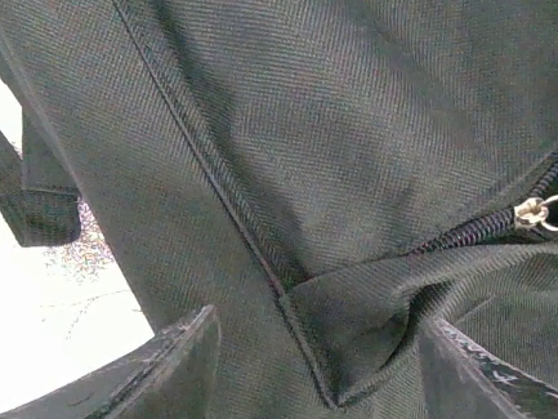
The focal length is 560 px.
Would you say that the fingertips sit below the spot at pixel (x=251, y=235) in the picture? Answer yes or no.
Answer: yes
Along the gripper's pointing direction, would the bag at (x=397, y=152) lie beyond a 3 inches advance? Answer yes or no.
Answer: no
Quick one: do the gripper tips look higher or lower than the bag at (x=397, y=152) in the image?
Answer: lower
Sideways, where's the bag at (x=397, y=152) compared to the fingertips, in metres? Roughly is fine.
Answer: right: 0.02 metres
